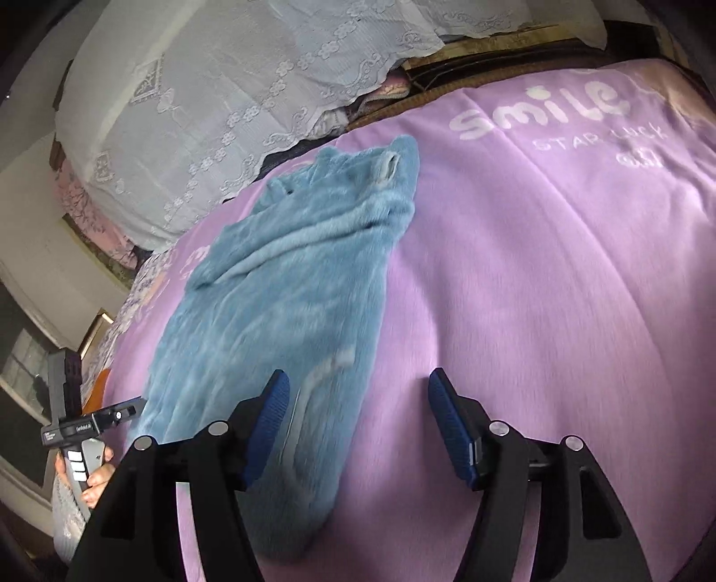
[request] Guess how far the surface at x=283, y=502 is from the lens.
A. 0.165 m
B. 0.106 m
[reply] B. 0.106 m
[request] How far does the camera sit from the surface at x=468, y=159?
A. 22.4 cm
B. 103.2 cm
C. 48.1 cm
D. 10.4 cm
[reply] A. 22.4 cm
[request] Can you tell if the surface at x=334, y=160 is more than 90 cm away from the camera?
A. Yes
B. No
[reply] B. No
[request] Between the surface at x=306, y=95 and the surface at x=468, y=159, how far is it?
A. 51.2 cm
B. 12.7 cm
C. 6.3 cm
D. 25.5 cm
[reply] A. 51.2 cm
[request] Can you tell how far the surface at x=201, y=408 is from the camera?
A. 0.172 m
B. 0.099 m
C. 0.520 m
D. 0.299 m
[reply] A. 0.172 m
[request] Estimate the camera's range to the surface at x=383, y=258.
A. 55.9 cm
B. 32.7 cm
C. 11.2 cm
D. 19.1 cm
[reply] D. 19.1 cm
